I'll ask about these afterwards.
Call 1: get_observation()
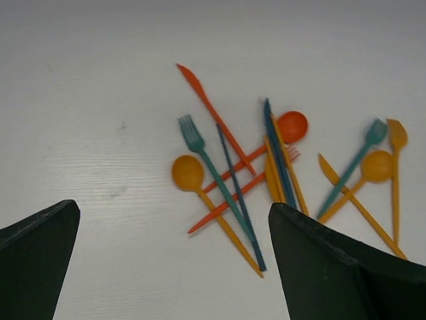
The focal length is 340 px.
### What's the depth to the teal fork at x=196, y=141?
Approximately 435 mm

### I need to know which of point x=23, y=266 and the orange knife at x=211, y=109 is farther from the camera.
The orange knife at x=211, y=109

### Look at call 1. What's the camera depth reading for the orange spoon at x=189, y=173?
Approximately 411 mm

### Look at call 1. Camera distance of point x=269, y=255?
Approximately 411 mm

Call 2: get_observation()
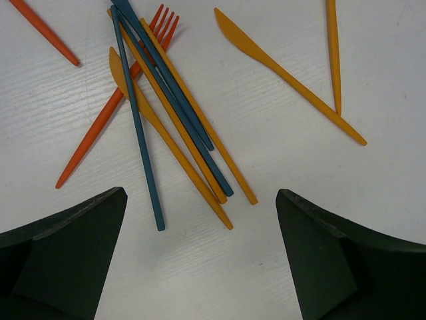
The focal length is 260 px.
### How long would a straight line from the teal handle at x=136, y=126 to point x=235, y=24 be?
Approximately 125 mm

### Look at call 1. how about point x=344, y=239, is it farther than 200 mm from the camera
Nope

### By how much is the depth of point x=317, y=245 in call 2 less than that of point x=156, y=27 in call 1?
388 mm

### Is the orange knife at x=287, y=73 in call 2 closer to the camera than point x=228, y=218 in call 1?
Yep

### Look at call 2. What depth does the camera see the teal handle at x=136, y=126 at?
Approximately 218 mm

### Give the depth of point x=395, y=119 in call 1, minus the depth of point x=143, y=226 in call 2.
258 mm

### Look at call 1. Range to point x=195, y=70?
Approximately 470 mm

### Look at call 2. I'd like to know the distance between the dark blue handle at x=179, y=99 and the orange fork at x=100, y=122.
Approximately 69 mm

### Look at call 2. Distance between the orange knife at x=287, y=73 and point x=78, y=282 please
Approximately 222 mm

